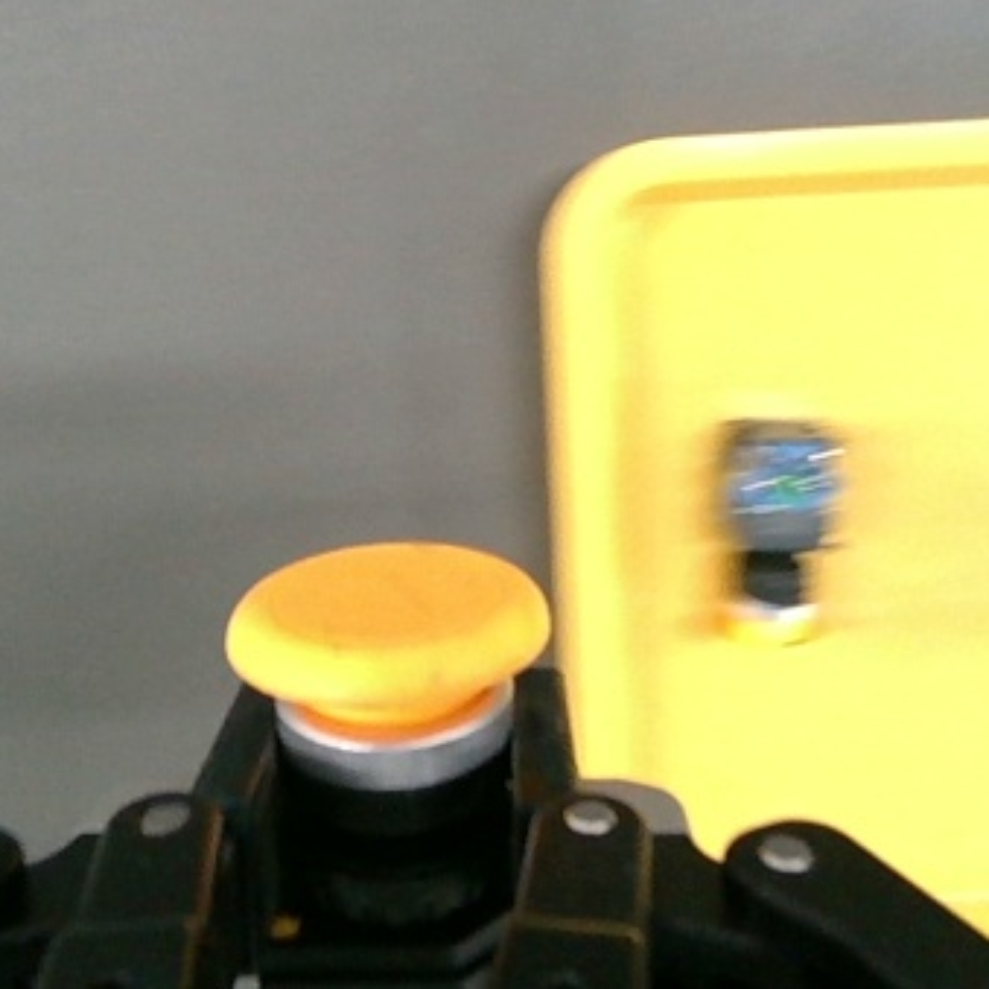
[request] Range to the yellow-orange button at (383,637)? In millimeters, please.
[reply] 126 mm
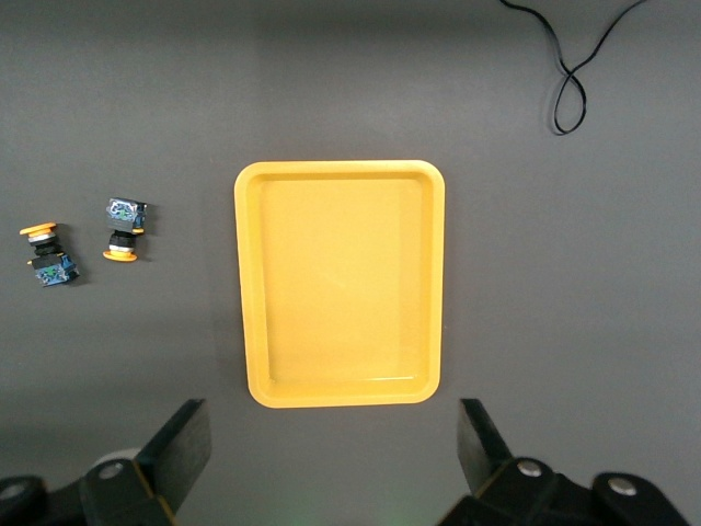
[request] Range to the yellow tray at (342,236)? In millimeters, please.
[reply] 572 mm
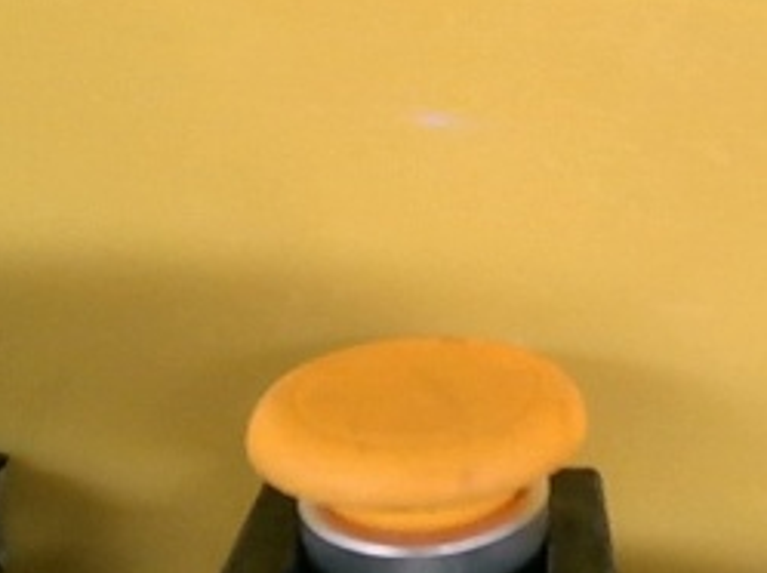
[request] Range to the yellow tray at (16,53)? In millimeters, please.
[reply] 169 mm
